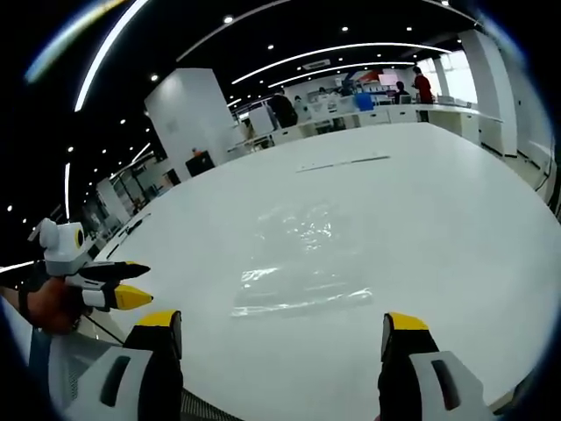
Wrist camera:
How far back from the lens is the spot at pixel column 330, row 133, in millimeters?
Around 979 mm

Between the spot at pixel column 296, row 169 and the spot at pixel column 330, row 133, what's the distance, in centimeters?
Around 58.2 cm

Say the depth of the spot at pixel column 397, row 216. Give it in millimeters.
Around 253 mm

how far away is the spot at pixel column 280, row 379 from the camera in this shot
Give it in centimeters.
Around 12.7 cm

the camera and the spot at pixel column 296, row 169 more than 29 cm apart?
Yes

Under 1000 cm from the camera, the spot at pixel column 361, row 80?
Yes

